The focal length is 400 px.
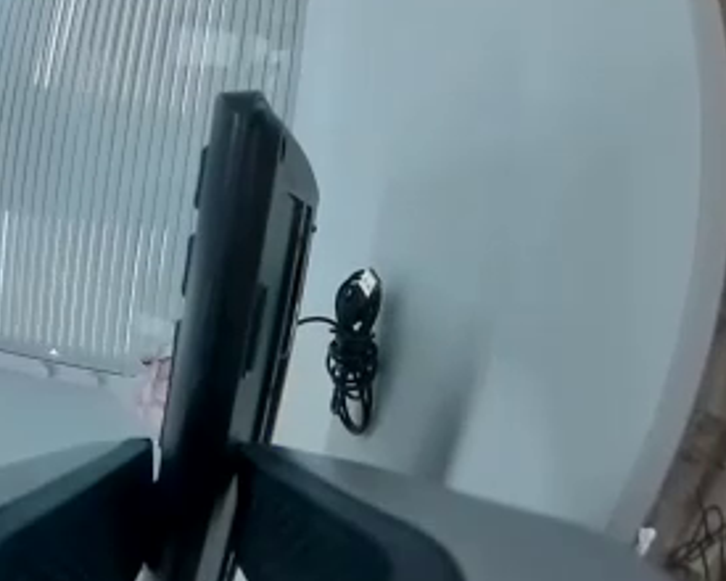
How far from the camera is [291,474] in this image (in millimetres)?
87

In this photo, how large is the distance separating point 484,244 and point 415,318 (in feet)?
0.169

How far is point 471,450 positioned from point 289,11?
679mm

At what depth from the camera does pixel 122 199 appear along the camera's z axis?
20.68 inches

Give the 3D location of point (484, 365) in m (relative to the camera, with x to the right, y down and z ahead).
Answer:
(0.040, 0.024, 0.140)

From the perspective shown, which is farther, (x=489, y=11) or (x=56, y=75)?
(x=56, y=75)

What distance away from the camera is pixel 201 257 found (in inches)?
3.22

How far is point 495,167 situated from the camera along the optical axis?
146mm

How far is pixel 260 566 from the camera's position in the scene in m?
0.093

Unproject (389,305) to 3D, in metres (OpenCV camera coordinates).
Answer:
(0.014, 0.007, 0.214)

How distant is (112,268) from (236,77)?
0.373 metres

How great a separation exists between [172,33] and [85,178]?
0.282 metres

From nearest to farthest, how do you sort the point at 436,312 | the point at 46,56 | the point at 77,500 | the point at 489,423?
the point at 77,500, the point at 489,423, the point at 436,312, the point at 46,56

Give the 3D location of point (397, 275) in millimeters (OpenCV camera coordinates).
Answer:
(17, -7, 212)

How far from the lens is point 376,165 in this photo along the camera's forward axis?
0.847ft

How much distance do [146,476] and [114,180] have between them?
581 millimetres

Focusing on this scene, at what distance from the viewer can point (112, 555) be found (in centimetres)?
7.4

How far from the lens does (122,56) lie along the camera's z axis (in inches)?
18.90

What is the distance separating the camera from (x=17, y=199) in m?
0.456

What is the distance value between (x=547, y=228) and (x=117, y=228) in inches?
23.57

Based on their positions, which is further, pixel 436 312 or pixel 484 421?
pixel 436 312

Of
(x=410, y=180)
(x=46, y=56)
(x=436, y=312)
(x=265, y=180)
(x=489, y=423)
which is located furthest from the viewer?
(x=46, y=56)

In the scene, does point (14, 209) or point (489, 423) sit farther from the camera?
point (14, 209)
